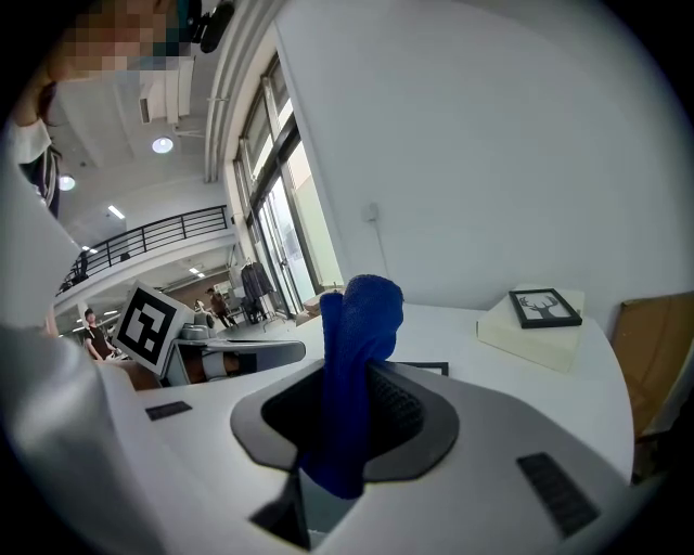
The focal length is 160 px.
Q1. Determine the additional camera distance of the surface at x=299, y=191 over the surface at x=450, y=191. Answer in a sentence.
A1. It's 4.2 feet farther away.

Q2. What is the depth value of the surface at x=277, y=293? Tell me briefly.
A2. Roughly 10.8 feet.

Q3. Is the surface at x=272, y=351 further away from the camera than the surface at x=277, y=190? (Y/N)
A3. N

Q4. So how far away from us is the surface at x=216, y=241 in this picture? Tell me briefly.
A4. About 12.3 feet.

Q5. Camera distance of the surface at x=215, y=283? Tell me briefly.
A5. 13.0 feet or so.

